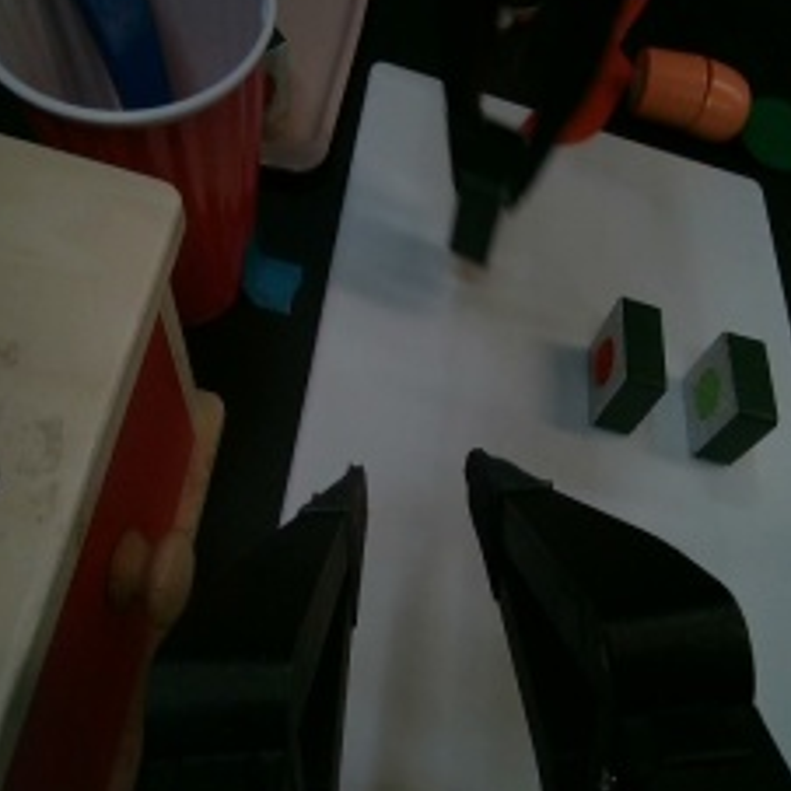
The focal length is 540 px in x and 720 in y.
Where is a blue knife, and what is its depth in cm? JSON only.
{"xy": [117, 33], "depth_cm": 20.0}
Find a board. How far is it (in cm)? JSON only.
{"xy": [484, 435], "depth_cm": 25.5}
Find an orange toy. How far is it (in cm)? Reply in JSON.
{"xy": [687, 85], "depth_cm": 34.2}
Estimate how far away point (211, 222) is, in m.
0.21
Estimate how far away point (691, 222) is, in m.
0.33
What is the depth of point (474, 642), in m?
0.22
